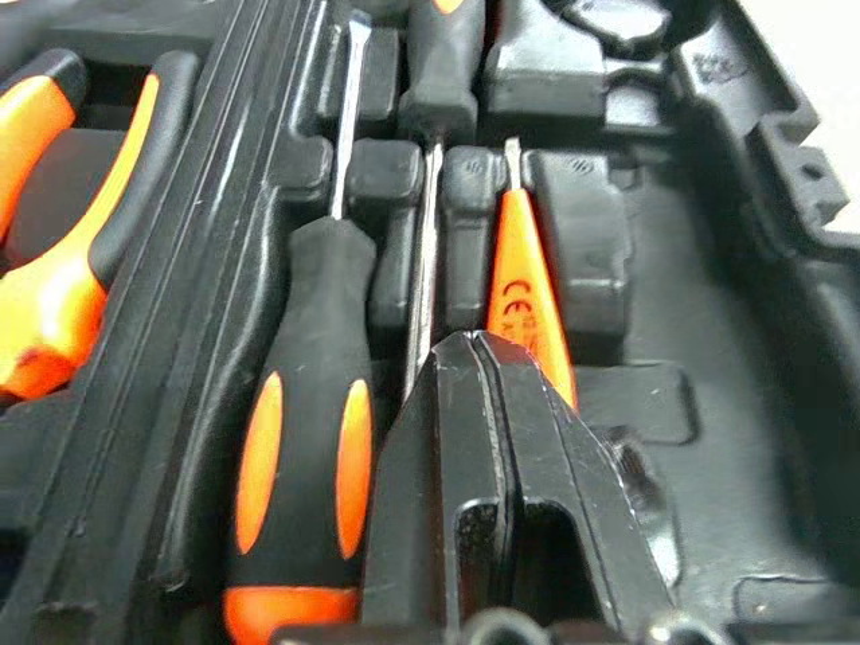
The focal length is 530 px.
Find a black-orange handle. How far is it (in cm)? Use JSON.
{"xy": [307, 450], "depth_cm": 8.4}
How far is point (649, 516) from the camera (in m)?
0.077
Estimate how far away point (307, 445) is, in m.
0.085
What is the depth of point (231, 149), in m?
0.118
